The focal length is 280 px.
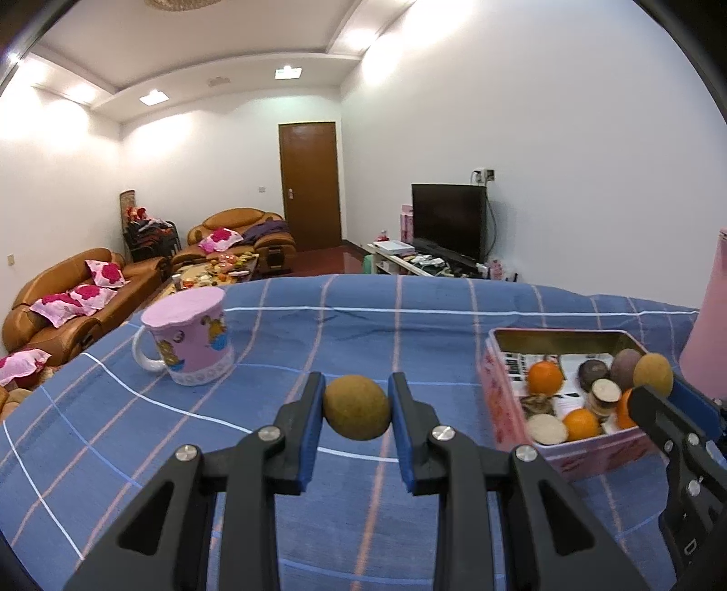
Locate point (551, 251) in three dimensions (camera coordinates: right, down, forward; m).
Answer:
(0.967, -0.292, 1.107)

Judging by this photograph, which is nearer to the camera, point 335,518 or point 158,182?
point 335,518

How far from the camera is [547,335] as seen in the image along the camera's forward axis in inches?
9.58

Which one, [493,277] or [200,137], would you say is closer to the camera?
[493,277]

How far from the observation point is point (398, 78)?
6.425 ft

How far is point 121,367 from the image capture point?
0.833 ft

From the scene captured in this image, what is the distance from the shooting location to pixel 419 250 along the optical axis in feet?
6.638

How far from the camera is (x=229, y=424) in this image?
208 millimetres

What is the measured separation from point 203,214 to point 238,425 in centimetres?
422.3

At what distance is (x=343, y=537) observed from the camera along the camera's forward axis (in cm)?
12.4

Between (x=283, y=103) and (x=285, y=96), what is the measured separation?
14.8 centimetres

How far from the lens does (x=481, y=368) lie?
25.4cm

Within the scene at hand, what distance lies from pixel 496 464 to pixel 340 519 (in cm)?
12.1

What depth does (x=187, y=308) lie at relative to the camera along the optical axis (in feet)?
0.819

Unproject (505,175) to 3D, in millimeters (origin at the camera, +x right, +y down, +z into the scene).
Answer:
(844, -762, 1275)

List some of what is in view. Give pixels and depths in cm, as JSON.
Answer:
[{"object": "round brown-green fruit", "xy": [356, 413], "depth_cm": 9.7}, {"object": "pink cartoon mug", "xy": [188, 337], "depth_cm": 23.8}, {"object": "blue plaid cloth", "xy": [409, 318], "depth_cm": 30.9}]

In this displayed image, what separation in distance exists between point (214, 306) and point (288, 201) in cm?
409.1

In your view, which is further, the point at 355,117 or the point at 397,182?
the point at 355,117
